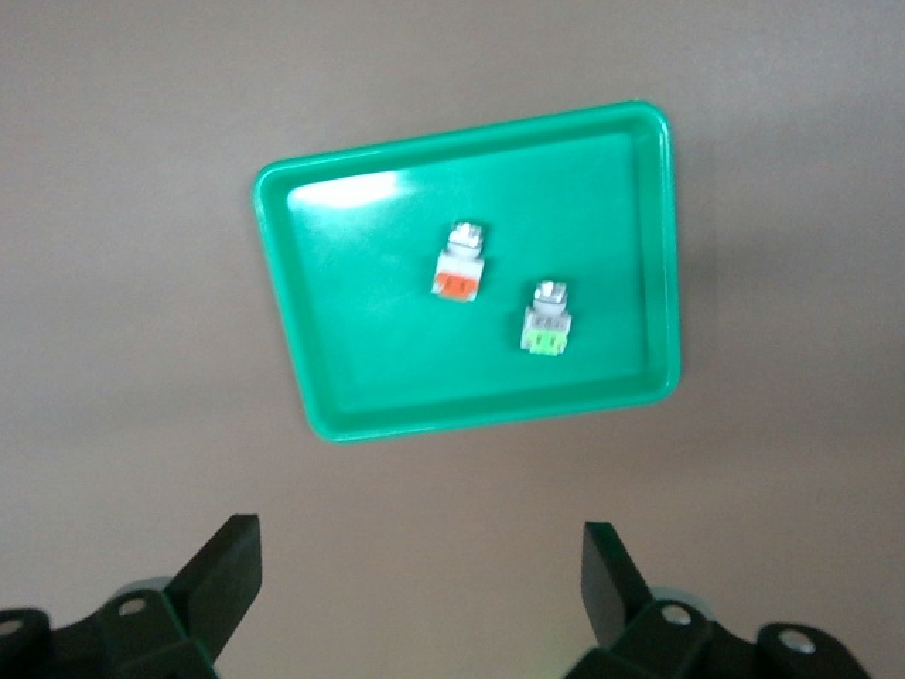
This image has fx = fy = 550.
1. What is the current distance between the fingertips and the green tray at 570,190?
about 36.9 centimeters
